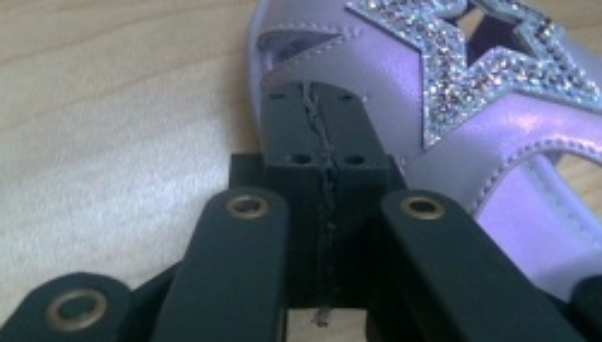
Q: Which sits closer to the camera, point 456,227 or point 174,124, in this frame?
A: Point 456,227
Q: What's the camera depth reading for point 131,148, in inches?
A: About 4.8 in
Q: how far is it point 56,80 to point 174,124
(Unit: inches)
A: About 1.2 in
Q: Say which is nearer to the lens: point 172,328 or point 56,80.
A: Point 172,328
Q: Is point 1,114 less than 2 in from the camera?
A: No
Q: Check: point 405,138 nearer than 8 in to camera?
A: Yes
